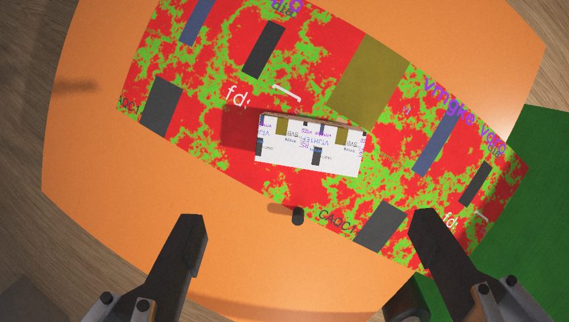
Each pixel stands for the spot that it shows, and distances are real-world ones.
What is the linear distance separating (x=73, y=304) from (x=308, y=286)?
250.0 centimetres

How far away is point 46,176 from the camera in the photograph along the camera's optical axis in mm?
418

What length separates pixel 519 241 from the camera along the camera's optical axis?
1.301 ft

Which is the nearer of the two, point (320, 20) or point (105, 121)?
point (320, 20)

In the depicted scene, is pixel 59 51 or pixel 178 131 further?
pixel 59 51

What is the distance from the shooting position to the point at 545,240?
0.331 m

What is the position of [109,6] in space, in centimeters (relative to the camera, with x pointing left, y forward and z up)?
(28.1, 31.4, 24.8)

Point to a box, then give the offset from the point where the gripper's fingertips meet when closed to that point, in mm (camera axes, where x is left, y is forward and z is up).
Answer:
(309, 143), offset (-17, 194, 49)

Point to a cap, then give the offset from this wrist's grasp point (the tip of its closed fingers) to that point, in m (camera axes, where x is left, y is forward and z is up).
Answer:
(298, 216), offset (-0.006, 0.235, -0.044)

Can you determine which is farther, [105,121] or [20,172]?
[20,172]

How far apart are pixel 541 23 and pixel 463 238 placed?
51.44 inches

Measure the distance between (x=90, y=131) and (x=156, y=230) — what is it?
210 mm

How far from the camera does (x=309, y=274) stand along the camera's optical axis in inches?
16.00

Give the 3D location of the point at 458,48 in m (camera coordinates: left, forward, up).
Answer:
(-0.239, 0.290, 0.154)

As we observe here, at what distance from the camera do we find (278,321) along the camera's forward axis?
0.447 meters

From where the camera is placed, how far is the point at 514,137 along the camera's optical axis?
0.534 m

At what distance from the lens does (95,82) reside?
1.151 feet

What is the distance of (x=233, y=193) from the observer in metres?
0.378

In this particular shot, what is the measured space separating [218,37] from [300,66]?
0.380 feet
